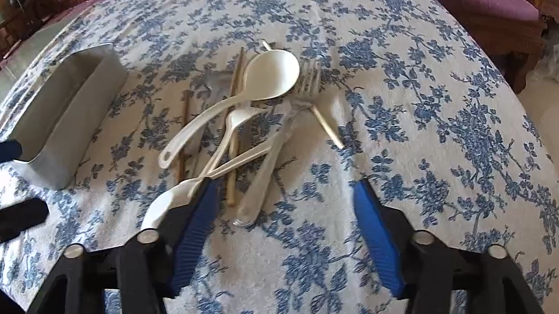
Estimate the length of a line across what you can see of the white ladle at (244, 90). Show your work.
True span ≈ 14.0 cm
Edges: (177, 133), (296, 58)
Apparent span = √((296 − 177)² + (133 − 58)²) = 141 px
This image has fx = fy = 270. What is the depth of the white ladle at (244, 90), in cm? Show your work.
Depth = focal length × true span ÷ apparent span = 270 × 14.0 ÷ 141 = 26.8 cm
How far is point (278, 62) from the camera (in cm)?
28.3
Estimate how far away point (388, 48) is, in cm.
32.6
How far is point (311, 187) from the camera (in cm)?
20.7
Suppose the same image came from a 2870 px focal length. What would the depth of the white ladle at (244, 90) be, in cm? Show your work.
Depth = focal length × true span ÷ apparent span = 2870 × 14.0 ÷ 141 = 285.0 cm
